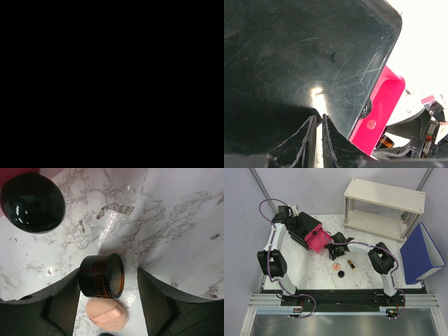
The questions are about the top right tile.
Query: Tell me the distance from the viewpoint to the surface at 344,80.
Result: About 173 millimetres
Query: Is the surface at 312,20 in excess of 70 millimetres from the lens?
Result: Yes
Query: The black box near 280,45 is how far from the camera?
Result: About 144 millimetres
Query: Would you say the surface at 314,97 lies more than 130 millimetres from where the camera is?
Result: Yes
Query: What distance is the surface at 260,99 from the camera at?
Result: About 140 millimetres
Query: I'm trying to tell which is farther from the camera, the surface at 336,73 or the surface at 227,25.
Result: The surface at 336,73
Query: How far back from the lens is the surface at 281,159?
Result: About 74 millimetres
Query: How distant is the surface at 227,25 from the black box near 280,45?
Result: About 36 millimetres
